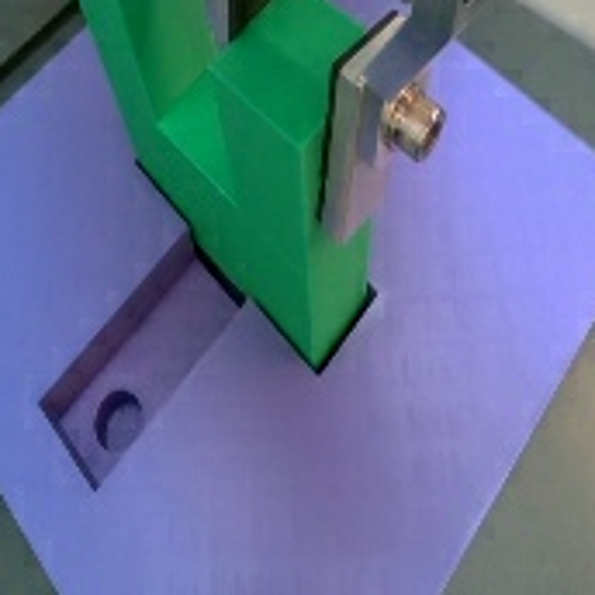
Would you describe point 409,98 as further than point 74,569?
No

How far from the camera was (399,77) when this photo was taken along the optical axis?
0.11m

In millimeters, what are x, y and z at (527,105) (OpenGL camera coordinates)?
(97, 61, -232)

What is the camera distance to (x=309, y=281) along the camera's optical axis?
15.7cm

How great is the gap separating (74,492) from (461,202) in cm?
16.5

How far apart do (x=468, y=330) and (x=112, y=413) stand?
14.2 cm

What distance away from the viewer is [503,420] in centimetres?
19.0

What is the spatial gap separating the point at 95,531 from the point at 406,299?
12.5 centimetres

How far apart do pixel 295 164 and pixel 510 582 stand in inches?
6.75

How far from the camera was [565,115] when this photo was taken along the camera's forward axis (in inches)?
11.76

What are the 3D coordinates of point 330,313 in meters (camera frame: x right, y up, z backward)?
(0.011, -0.004, -0.184)

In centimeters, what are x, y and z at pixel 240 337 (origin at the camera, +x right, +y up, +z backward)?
(-2.1, -1.1, -19.9)

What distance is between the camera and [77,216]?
214 millimetres

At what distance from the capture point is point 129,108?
196 mm

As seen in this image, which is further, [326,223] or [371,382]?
[371,382]

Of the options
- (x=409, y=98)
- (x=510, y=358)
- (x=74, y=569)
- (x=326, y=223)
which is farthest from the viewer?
(x=510, y=358)

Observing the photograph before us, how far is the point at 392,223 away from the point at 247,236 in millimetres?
68

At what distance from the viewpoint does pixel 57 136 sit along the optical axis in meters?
0.23

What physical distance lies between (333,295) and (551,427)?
0.13m

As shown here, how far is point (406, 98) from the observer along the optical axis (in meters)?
0.11

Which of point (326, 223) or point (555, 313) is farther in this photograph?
point (555, 313)

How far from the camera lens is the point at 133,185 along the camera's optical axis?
219 mm

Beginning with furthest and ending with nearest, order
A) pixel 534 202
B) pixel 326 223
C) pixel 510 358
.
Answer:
pixel 534 202 > pixel 510 358 > pixel 326 223
